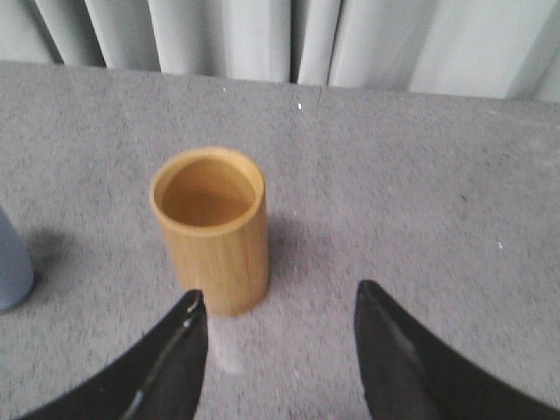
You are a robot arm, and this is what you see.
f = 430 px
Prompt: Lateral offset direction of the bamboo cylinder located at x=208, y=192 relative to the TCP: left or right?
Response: Left

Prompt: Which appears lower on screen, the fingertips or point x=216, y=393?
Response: Point x=216, y=393

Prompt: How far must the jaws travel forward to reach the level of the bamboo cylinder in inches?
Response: 9 inches

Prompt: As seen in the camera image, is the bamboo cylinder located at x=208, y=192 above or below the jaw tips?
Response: Above

